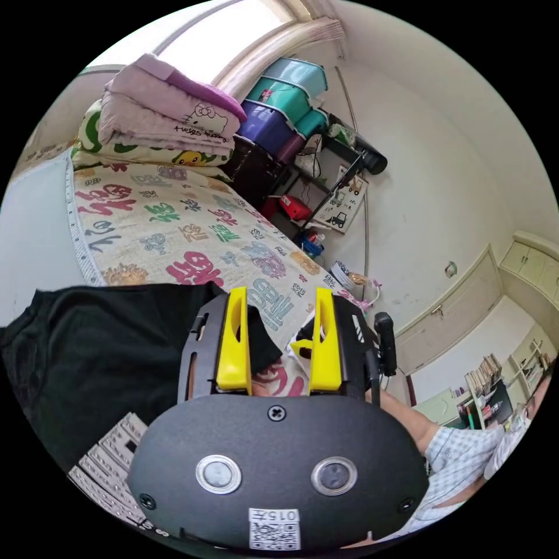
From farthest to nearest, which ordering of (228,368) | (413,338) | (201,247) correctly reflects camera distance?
1. (413,338)
2. (201,247)
3. (228,368)

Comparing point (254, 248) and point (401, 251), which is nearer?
point (254, 248)

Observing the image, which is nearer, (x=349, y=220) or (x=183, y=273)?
(x=183, y=273)

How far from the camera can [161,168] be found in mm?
540

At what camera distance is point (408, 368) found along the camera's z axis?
6.612 feet

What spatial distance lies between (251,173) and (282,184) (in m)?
0.573

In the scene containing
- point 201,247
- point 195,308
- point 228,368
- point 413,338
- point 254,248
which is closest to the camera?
point 228,368

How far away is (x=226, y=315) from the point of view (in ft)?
0.296

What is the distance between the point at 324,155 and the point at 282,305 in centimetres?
184.1

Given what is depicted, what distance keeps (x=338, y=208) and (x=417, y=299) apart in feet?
5.197

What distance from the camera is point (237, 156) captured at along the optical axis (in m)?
1.020

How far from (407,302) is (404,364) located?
114.8cm

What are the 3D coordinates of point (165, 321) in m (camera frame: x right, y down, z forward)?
(-0.210, 0.067, 0.247)

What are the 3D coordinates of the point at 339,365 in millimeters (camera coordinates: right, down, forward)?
(27, 37, 67)

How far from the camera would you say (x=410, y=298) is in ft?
5.802

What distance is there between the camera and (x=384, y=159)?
1.224m

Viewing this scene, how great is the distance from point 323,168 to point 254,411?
2.049 metres

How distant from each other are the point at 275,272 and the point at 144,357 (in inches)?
19.62

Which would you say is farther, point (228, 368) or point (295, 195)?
point (295, 195)

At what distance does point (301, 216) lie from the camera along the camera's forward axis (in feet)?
5.174

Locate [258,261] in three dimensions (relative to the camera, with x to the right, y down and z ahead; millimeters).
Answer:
(-83, -86, 595)

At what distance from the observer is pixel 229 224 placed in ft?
2.079

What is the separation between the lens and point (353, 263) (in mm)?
1912
